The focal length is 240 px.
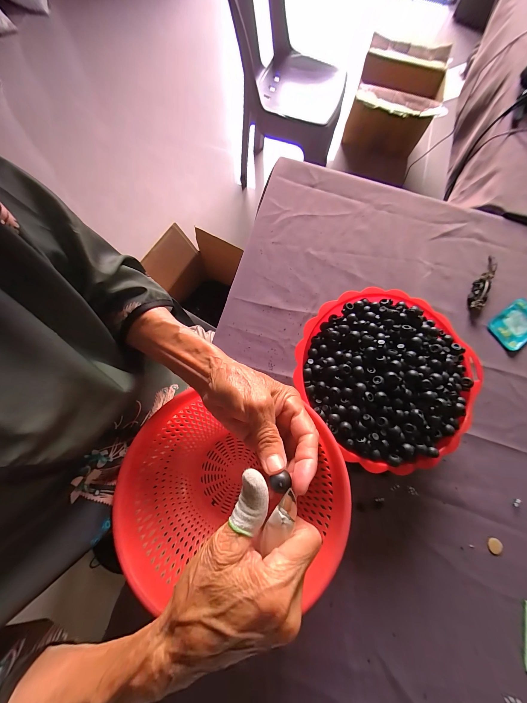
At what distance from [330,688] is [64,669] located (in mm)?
331

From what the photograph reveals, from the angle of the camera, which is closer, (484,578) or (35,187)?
(35,187)

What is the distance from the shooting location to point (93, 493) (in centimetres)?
26.3

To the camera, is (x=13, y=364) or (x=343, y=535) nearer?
(x=13, y=364)

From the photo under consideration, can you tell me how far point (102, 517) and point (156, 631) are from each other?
0.158 meters

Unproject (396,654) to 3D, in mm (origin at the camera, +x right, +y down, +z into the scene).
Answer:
(175, 398, 315)

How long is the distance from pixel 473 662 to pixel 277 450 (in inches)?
17.77

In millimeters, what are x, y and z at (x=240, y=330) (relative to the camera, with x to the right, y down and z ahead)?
(-40, -36, 412)

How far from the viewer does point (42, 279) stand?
187mm

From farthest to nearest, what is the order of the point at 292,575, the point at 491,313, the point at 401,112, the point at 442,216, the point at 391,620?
the point at 401,112 → the point at 442,216 → the point at 491,313 → the point at 391,620 → the point at 292,575

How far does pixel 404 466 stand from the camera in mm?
305

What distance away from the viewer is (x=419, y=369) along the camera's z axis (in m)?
0.315

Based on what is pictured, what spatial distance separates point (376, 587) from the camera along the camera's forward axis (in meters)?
0.326

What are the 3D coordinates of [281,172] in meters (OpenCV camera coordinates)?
(0.036, -0.365, 0.487)

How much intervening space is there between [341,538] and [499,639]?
293 millimetres

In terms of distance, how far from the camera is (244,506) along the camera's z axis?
160 millimetres

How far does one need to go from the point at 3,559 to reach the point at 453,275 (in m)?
0.682

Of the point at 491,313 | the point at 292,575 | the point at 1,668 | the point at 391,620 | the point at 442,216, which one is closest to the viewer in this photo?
the point at 292,575

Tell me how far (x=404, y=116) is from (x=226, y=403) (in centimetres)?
133.8

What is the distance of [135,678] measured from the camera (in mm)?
136

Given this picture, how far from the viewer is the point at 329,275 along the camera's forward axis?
438mm

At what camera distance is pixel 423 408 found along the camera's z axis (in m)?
0.308

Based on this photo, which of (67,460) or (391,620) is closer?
(67,460)
